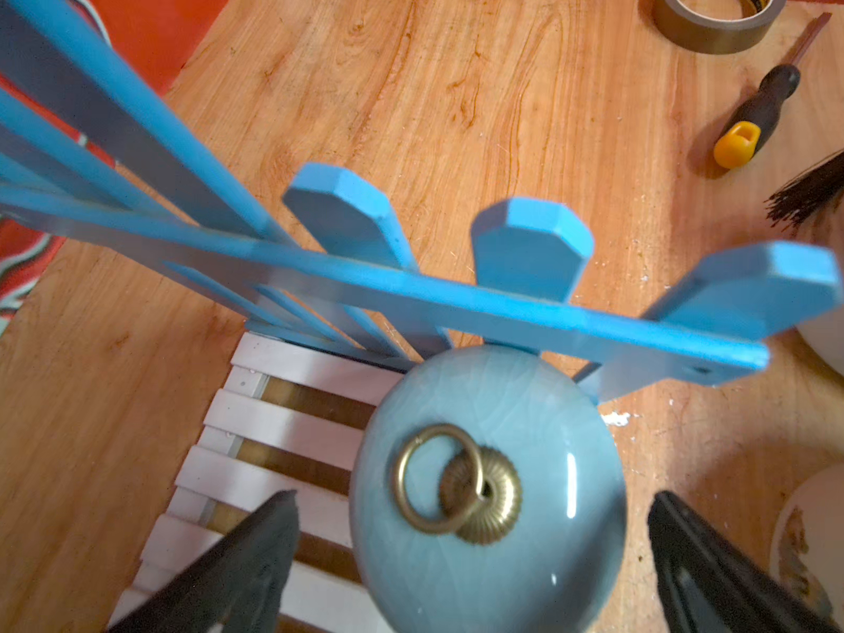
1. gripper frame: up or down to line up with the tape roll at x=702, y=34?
It's up in the gripper's frame.
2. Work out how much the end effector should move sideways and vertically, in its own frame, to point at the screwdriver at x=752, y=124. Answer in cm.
Move 19.3 cm right and 8.3 cm up.
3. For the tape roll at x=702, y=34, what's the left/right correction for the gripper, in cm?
19.7 cm right, more or less.
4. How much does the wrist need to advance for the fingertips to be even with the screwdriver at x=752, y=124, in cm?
Something like 20.4 cm.
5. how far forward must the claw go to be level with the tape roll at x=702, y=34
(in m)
0.299 m along the approach axis.
